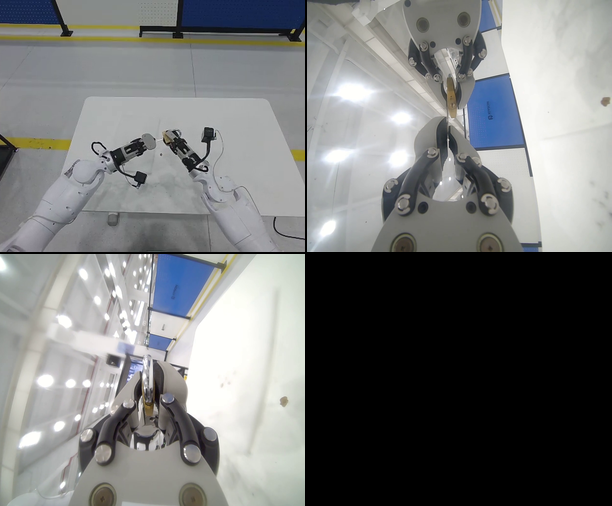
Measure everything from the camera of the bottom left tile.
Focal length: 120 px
Give me the direct distance from pixel [34, 461] to pixel [156, 423].
A. 1.2 m
B. 0.7 m
C. 2.3 m
D. 4.3 m
D. 4.3 m
Give me the direct distance from the shackle located at [148, 367] to pixel [79, 272].
A. 8.5 m
B. 3.8 m
C. 5.7 m
B. 3.8 m
Give me the direct distance from pixel [60, 410] to pixel [85, 402].
A. 1.9 m
B. 1.1 m
B. 1.1 m
Give me the direct distance from pixel [70, 445] to pixel [188, 309].
A. 9.6 m
B. 31.3 m
C. 17.4 m
D. 5.4 m
D. 5.4 m
